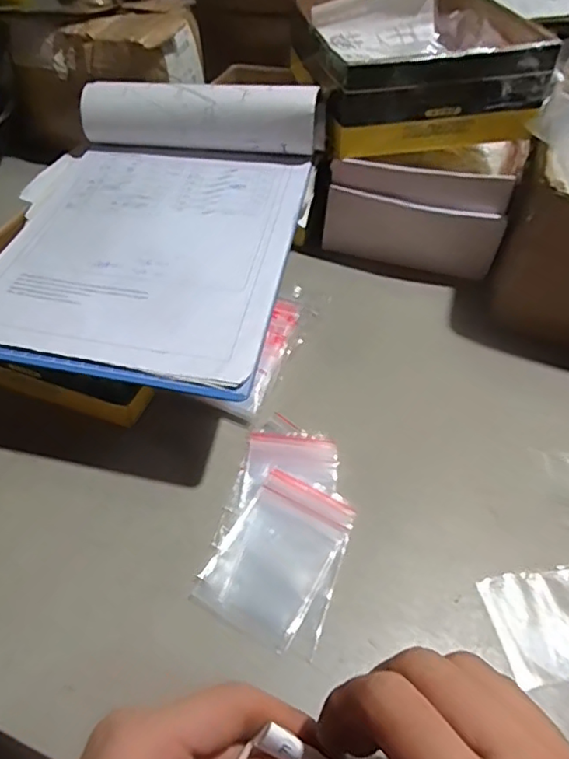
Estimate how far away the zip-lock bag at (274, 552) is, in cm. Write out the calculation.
Edges: (314, 485), (242, 631)
Physical size ~ 9.9 cm
Apparent size = sqrt((314 - 242)**2 + (631 - 485)**2) = 163 px
Focal length ~ 560 px
Depth = focal length * physical size / apparent size = 560 * 9.9 / 163 = 34.0 cm
